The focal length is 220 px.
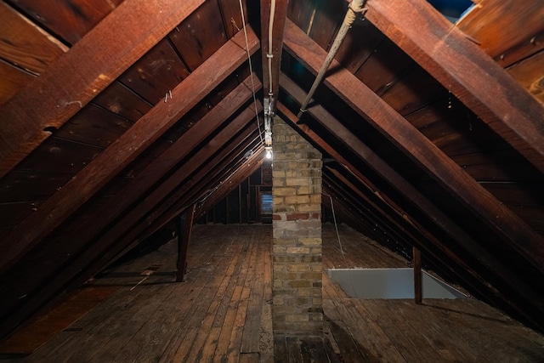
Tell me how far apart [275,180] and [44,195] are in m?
1.77

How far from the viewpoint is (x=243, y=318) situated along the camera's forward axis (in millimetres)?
2857

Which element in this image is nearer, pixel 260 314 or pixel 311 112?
pixel 311 112

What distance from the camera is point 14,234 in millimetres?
1146

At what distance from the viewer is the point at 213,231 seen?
26.4ft

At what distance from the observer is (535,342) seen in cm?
233

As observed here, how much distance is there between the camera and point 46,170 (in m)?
1.03

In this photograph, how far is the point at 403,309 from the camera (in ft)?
9.93

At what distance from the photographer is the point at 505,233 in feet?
4.05

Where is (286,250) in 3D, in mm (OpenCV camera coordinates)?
(153, 751, 2393)

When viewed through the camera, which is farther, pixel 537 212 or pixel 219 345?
pixel 219 345

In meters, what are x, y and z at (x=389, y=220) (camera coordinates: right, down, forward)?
(1.56, 0.52, 2.90)

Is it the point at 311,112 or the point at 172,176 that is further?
the point at 172,176

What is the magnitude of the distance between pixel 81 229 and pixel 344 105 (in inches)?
88.0

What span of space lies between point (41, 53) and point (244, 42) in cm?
76

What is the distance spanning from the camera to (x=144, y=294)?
3.54m

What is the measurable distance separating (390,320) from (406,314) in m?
0.32

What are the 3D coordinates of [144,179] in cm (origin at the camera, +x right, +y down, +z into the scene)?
(-97, -1, 168)

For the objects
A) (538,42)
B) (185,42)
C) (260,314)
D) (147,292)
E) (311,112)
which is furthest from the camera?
(147,292)

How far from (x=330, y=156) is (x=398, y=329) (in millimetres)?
2218

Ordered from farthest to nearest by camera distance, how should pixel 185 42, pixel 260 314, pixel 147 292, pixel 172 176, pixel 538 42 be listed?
1. pixel 147 292
2. pixel 260 314
3. pixel 172 176
4. pixel 185 42
5. pixel 538 42

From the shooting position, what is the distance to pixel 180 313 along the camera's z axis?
3014 mm

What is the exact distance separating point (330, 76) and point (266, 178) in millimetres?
8101
